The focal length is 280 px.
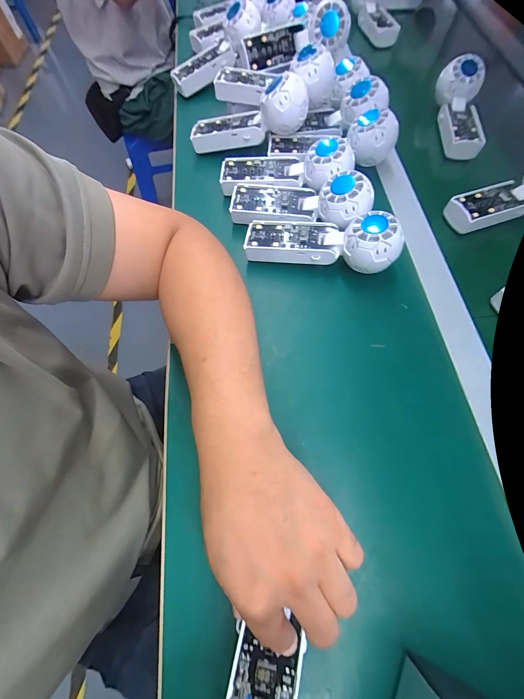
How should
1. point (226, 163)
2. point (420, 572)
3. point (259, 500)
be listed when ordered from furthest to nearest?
point (226, 163)
point (420, 572)
point (259, 500)

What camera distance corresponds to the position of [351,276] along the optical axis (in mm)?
341

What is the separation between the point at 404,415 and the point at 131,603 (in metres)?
0.400

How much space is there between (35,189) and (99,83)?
0.962 m

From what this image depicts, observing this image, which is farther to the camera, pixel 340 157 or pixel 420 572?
pixel 340 157

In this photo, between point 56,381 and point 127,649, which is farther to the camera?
point 127,649

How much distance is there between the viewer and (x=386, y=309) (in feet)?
1.070

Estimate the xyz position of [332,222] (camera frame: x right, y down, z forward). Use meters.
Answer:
(0.084, -0.149, 0.335)

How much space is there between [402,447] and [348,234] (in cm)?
22.7

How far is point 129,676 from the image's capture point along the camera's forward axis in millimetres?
335

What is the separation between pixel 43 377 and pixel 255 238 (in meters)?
0.252

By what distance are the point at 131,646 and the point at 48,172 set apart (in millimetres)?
502

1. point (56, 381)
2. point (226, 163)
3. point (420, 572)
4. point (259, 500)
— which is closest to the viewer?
point (259, 500)

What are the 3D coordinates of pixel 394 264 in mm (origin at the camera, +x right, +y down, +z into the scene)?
(158, -101, 338)

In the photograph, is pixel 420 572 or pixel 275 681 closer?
pixel 275 681

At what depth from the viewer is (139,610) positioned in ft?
1.148

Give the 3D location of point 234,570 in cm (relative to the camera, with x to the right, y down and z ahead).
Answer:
(-1.5, 12.1, 15.5)

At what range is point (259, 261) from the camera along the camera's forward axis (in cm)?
34.8

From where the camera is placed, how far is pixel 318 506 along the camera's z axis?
18.0cm

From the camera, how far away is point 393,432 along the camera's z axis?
0.930ft

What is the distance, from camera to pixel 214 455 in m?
0.183

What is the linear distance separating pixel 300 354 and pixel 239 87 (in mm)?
404

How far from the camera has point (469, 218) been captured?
35.6 centimetres
